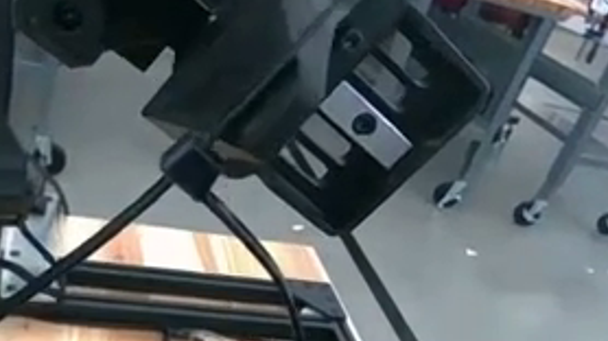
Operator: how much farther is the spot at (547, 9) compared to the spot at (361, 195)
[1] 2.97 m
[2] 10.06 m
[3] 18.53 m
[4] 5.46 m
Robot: 1
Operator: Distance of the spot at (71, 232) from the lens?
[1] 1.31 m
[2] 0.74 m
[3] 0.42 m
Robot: 2
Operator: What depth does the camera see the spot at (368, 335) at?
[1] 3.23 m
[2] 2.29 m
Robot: 2
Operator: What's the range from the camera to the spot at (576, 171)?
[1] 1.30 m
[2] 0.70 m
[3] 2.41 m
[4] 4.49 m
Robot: 4
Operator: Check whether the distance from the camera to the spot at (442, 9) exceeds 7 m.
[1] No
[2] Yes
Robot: 1
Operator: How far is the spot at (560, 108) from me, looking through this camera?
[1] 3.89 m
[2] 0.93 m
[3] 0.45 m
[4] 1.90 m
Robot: 1
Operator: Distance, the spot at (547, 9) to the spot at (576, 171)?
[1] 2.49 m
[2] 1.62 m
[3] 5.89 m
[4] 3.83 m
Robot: 2
